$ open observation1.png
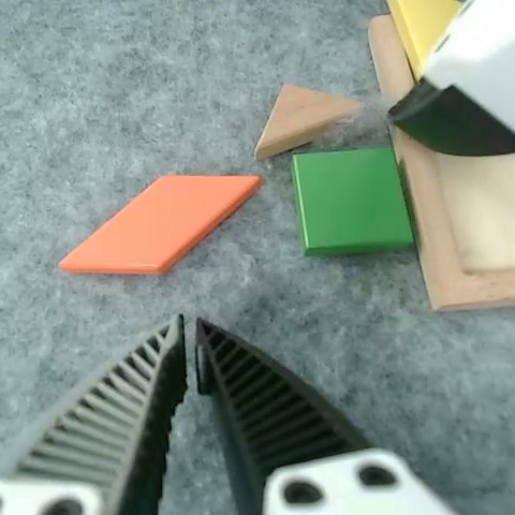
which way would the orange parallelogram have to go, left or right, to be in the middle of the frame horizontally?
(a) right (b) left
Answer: (a)
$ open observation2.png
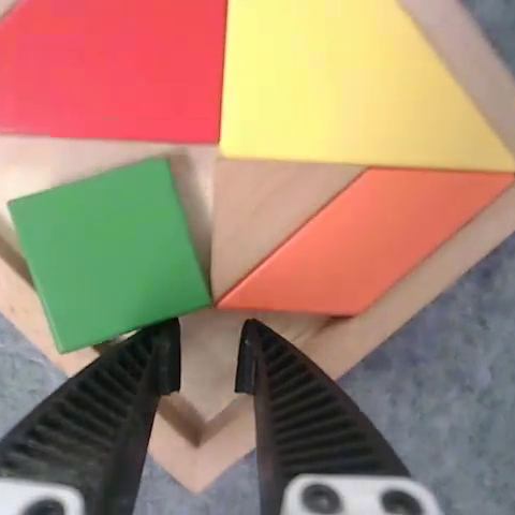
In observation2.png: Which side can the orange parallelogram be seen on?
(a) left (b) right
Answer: (b)
